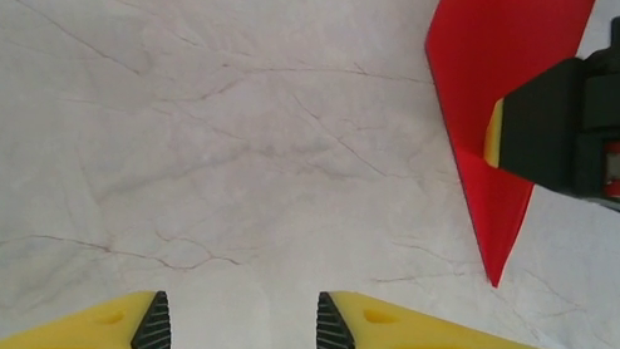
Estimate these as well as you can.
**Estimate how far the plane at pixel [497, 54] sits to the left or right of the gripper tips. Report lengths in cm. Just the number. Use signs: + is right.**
14.0

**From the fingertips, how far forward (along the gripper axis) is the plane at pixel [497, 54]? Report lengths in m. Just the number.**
0.188

